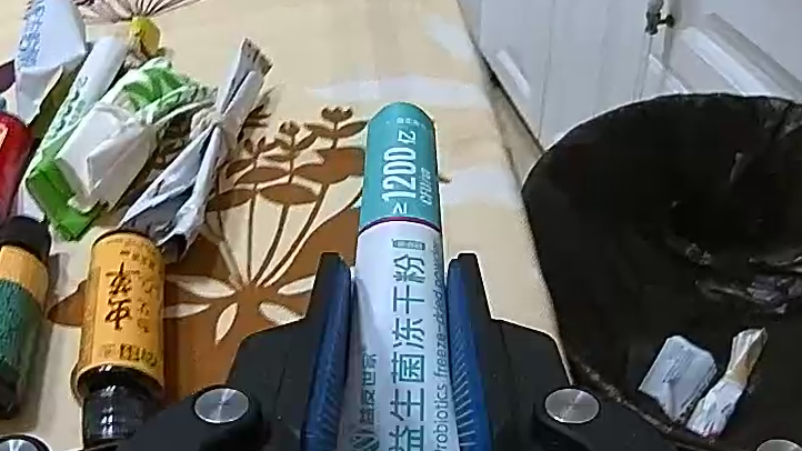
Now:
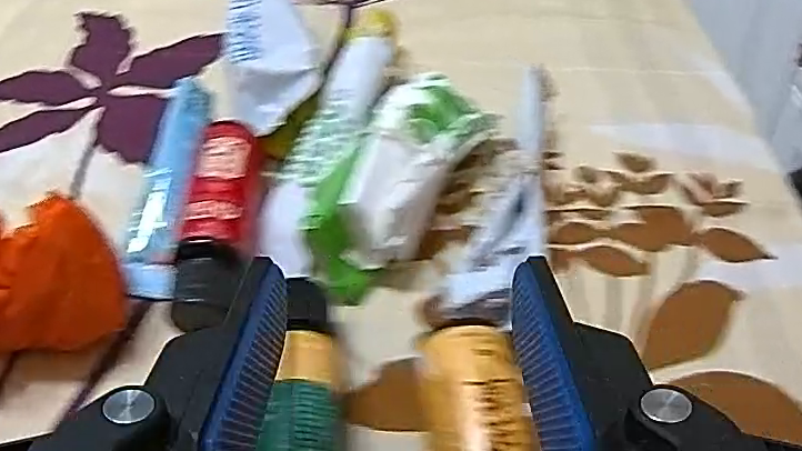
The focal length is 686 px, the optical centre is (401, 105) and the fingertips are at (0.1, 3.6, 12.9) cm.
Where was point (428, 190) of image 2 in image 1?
[130, 146]
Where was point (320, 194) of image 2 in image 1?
[45, 156]
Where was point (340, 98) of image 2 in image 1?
[79, 85]
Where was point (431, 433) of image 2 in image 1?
[85, 318]
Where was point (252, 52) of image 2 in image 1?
[30, 61]
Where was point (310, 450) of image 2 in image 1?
[0, 326]
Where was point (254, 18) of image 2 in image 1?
[37, 35]
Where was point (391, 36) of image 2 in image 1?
[143, 35]
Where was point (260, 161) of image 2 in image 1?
[25, 143]
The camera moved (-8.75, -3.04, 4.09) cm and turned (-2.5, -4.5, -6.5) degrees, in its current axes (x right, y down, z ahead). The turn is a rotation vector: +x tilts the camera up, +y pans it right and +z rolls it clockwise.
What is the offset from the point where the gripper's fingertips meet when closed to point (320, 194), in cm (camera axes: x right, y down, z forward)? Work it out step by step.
In image 1: (45, 156)
Lens distortion: too large to triangulate
Depth by eye: about 19.0 cm
Right of the camera = (x - centre x) * depth / focal length = (320 - 401) * 19.0 / 686 = -2.2 cm
Down from the camera = (y - centre y) * depth / focal length = (194 - 105) * 19.0 / 686 = 2.5 cm
Offset = (right, down, depth) - fingertips = (-2.2, 2.5, 19.0) - (0.1, 3.6, 12.9) = (-2.3, -1.1, 6.1) cm
If I closed now, would that point be between the fingertips? no
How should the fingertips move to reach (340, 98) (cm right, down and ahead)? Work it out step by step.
In image 1: (79, 85)
Lens distortion: too large to triangulate
Depth by eye: about 22.3 cm
Right of the camera = (x - centre x) * depth / focal length = (340 - 401) * 22.3 / 686 = -2.0 cm
Down from the camera = (y - centre y) * depth / focal length = (98 - 105) * 22.3 / 686 = -0.2 cm
Offset = (right, down, depth) - fingertips = (-2.0, -0.2, 22.3) - (0.1, 3.6, 12.9) = (-2.1, -3.8, 9.4) cm
If I closed now, would that point be between the fingertips? no
